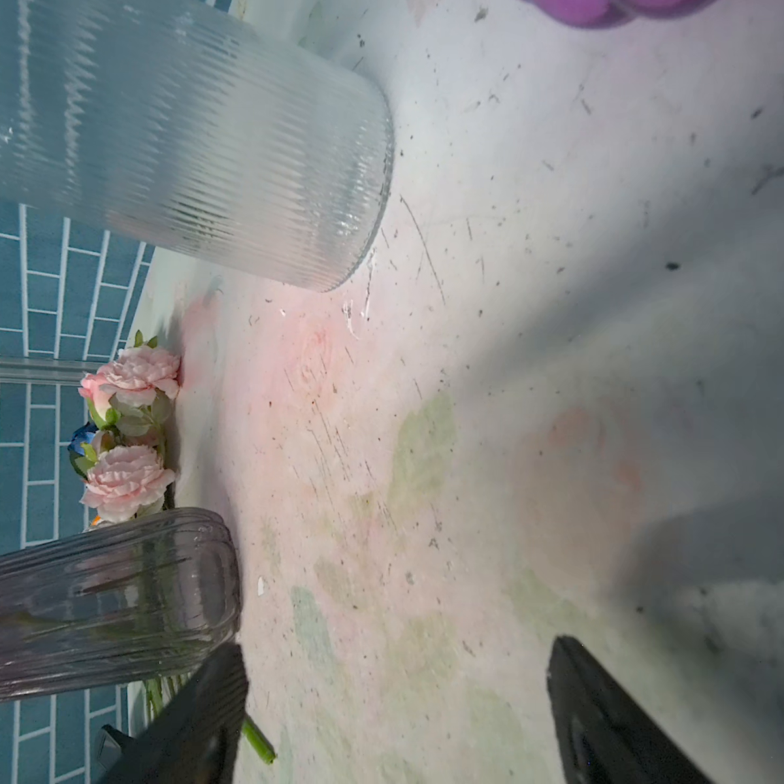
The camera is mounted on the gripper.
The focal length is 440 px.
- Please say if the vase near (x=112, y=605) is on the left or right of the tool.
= left
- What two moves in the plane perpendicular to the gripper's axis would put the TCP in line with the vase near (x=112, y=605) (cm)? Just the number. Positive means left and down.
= [17.1, 13.9]
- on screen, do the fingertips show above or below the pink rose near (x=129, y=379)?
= below
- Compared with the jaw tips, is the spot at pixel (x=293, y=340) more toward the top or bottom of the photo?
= top
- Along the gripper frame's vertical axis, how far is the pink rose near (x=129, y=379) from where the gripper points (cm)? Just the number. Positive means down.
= 7.8
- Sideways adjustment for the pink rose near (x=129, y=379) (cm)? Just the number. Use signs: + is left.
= 24.3
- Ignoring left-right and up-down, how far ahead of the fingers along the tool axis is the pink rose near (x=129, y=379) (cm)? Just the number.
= 31.6
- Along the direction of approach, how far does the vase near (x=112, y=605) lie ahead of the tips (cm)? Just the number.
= 12.9
